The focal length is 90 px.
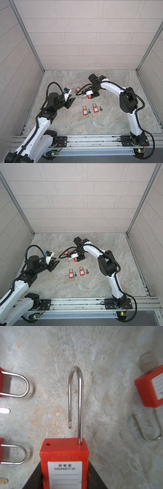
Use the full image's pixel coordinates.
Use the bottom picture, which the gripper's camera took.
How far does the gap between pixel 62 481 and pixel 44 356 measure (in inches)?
5.68

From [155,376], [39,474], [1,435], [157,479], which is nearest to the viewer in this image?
[39,474]

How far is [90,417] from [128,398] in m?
0.068

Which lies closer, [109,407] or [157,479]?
[109,407]

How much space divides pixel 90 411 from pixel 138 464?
0.425ft

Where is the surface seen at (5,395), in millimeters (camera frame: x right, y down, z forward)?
(-107, -17, 111)

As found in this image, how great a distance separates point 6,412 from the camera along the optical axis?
0.393 feet

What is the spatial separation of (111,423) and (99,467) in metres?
0.074

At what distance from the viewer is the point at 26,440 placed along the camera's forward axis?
0.130 meters

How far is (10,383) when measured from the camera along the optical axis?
0.119 m

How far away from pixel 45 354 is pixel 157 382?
0.160 metres

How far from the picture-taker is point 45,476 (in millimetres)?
63

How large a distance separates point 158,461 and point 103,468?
104mm

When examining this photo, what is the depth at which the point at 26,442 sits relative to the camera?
0.130 metres

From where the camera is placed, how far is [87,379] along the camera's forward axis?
0.489 feet

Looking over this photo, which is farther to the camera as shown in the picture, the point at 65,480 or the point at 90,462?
the point at 90,462

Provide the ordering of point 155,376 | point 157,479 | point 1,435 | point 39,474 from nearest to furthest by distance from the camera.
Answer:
point 39,474, point 1,435, point 155,376, point 157,479

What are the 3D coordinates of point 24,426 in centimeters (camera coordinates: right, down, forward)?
(-9.0, 2.8, 12.8)

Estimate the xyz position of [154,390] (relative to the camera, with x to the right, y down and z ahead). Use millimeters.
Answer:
(97, -22, 153)

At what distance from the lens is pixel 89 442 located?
157mm

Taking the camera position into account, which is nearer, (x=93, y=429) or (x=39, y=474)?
(x=39, y=474)

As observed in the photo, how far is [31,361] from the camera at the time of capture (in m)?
0.126

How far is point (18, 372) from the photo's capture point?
122 millimetres
